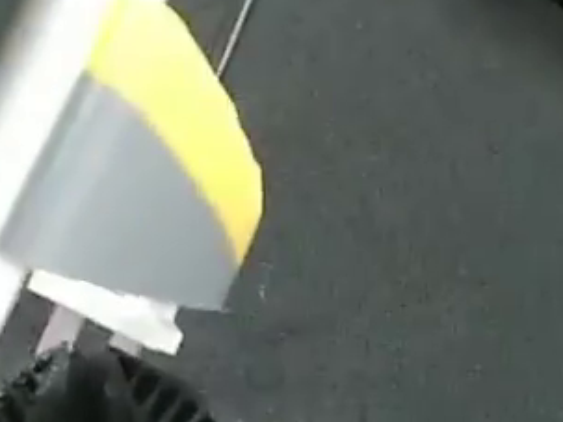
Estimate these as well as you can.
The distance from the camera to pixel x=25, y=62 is 6.0 cm.
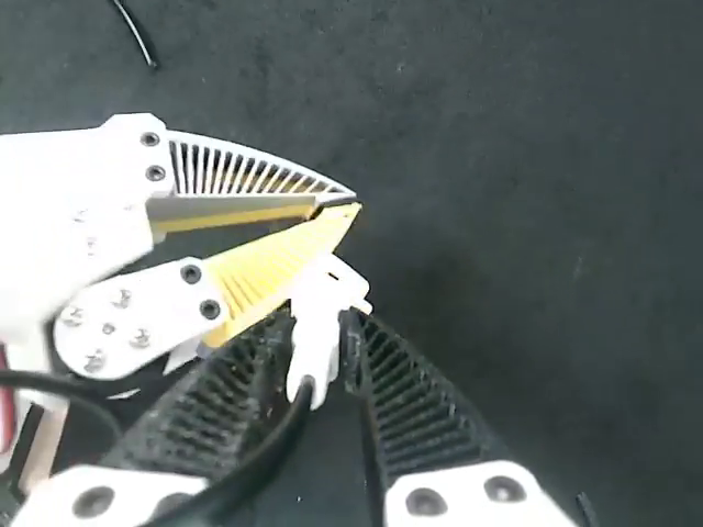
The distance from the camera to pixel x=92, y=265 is 11.3 cm.
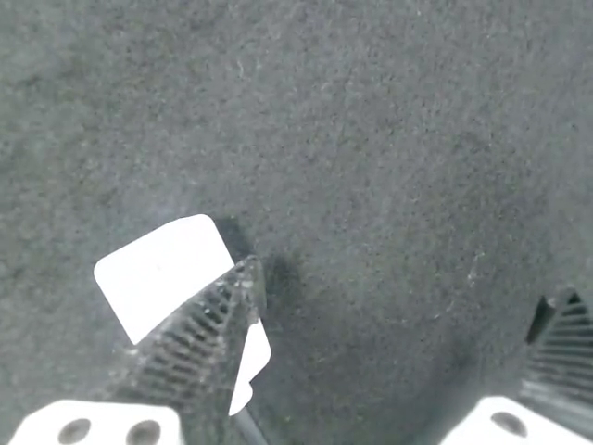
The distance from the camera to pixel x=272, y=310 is 13.4 cm.
